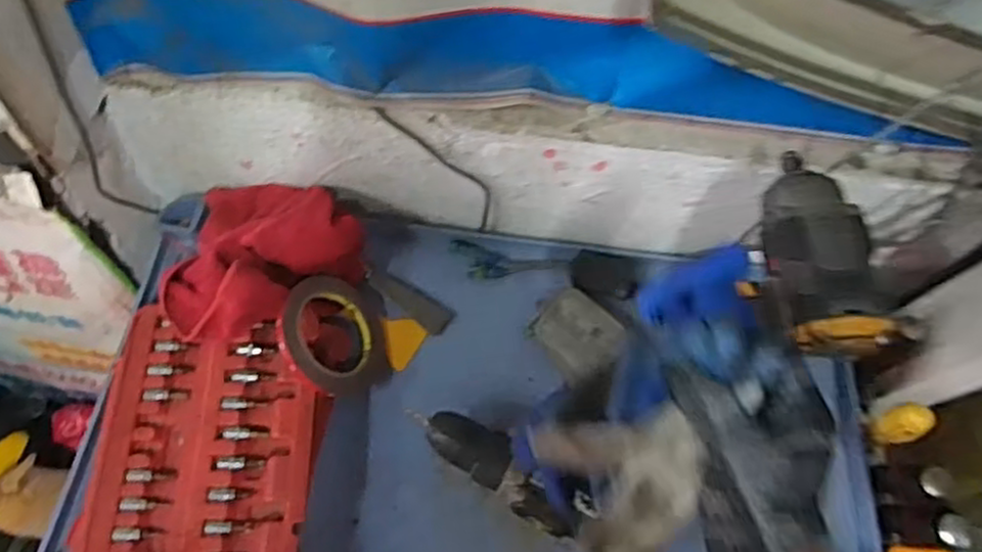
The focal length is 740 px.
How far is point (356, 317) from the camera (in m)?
0.67
